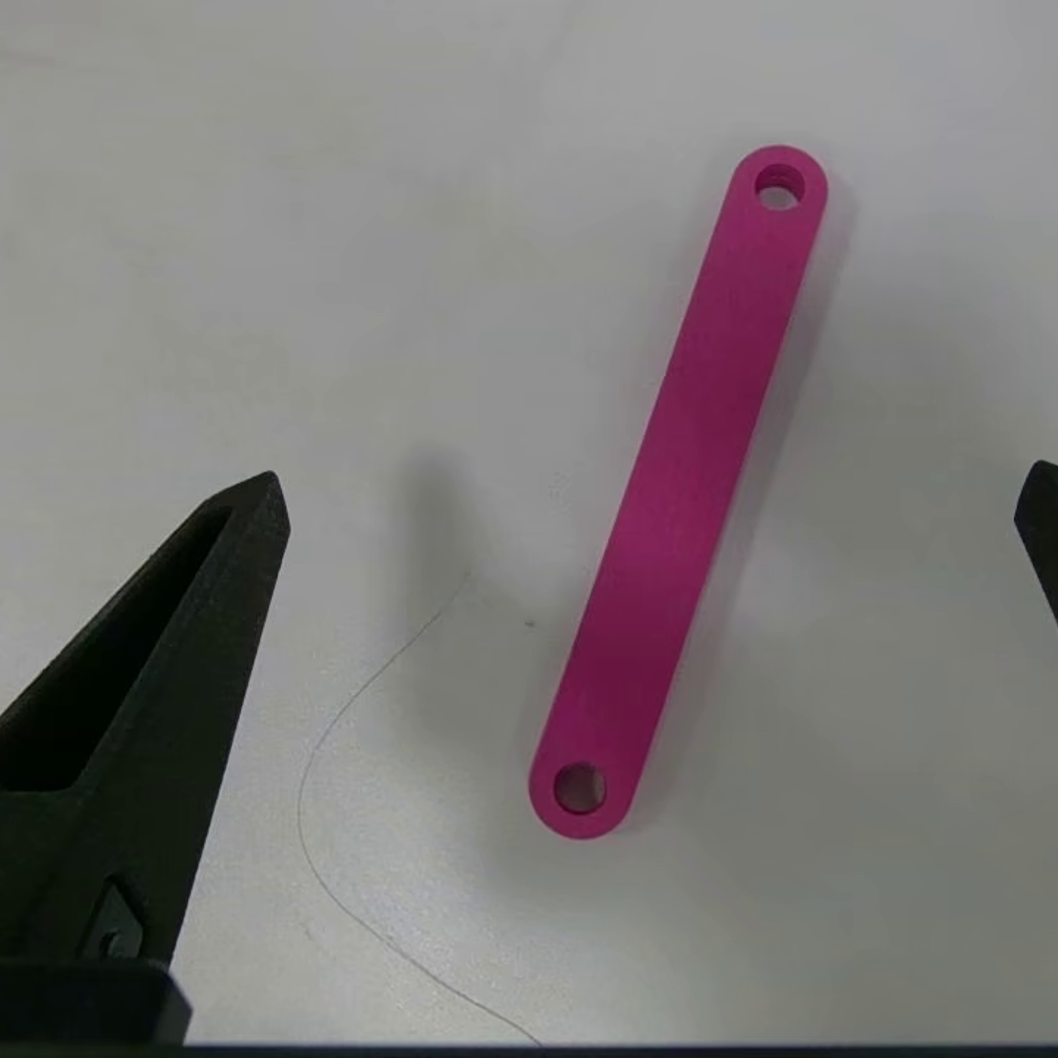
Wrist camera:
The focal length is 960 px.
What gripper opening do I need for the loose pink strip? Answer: About 1.8 centimeters across.
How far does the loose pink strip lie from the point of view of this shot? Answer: I'd estimate 16.7 centimeters.
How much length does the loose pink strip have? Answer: close to 12.8 centimeters
